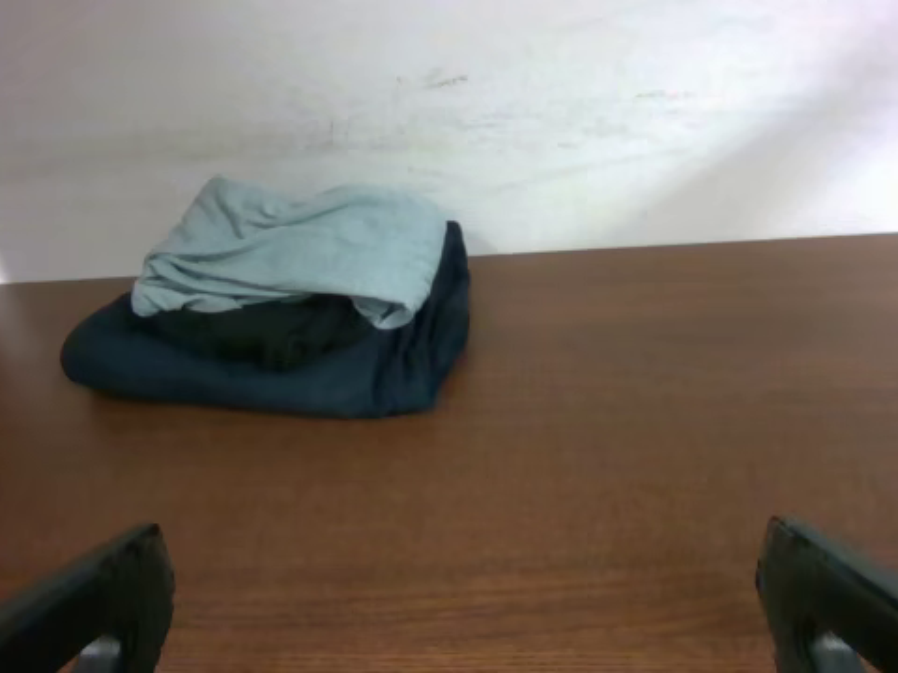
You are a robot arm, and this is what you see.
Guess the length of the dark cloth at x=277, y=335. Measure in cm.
Approx. 13.4 cm.
